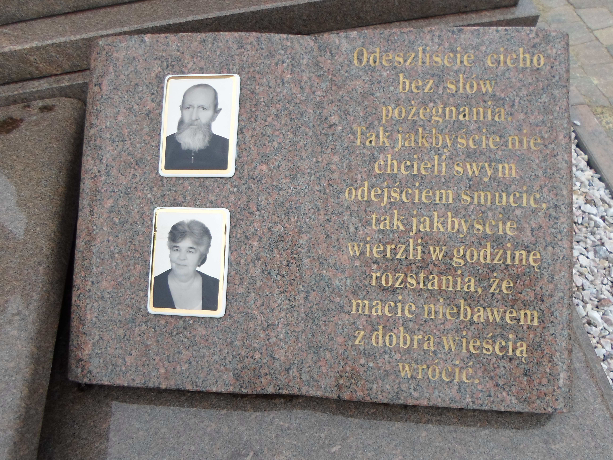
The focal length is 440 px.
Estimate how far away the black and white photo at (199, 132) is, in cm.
50.4
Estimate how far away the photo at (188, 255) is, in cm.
49.2
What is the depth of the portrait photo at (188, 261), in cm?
49.2
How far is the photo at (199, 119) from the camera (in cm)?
50.4
